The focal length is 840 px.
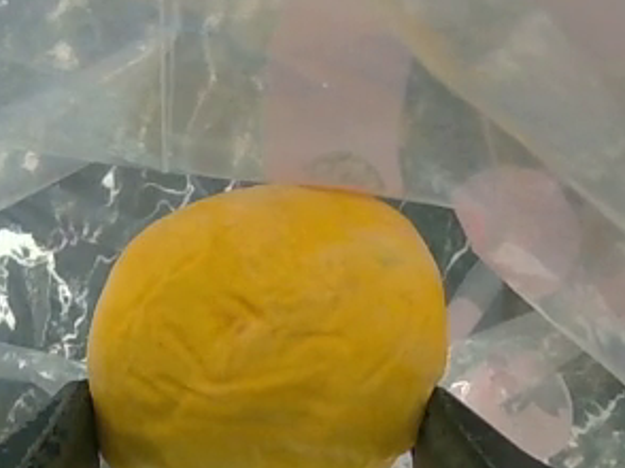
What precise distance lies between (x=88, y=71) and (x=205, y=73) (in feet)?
0.16

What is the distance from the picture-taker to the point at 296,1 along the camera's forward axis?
273 mm

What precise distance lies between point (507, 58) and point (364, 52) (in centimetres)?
4.5

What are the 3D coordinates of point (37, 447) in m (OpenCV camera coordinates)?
(-0.037, 0.028, 0.107)

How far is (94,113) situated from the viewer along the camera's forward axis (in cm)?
30.4

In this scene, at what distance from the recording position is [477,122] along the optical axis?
252 mm

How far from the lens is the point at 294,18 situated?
0.27 metres

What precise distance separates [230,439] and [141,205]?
190 millimetres

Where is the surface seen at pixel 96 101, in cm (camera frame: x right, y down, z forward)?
(-7.9, -4.8, 30.3)

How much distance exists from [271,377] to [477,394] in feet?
0.50

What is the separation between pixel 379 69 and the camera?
0.26m

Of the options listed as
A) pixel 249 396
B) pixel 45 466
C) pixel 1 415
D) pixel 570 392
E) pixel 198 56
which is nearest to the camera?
pixel 45 466

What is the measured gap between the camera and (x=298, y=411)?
4.82 inches

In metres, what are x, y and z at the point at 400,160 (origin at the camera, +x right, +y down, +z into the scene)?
(0.027, -0.022, 0.261)

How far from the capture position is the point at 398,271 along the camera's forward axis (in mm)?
131

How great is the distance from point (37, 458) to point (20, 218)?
0.24 meters

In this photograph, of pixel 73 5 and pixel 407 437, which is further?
pixel 73 5

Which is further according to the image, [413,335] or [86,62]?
[86,62]

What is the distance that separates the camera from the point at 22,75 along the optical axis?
1.029 ft

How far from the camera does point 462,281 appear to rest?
258mm

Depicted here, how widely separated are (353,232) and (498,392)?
0.15 metres

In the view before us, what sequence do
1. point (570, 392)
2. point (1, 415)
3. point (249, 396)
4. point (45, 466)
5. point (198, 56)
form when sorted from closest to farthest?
point (45, 466) → point (249, 396) → point (570, 392) → point (198, 56) → point (1, 415)
